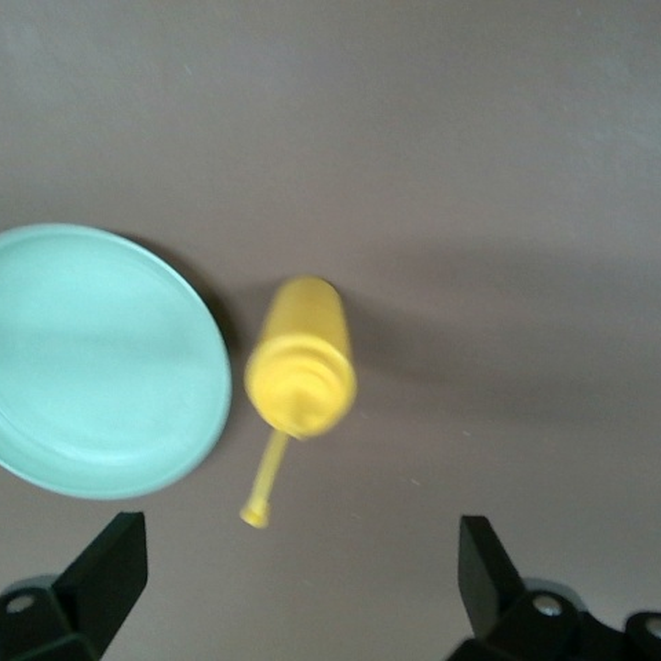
Would the hand remain short of the yellow squeeze bottle following a 13 cm forward move along its axis? Return a boolean. False
Based on the wrist camera, what up or down move of the end effector aligns it with the yellow squeeze bottle? A correction of 3.5 cm up.
How far do I shift left or right to line up with the yellow squeeze bottle? Probably 0.7 cm to the left.
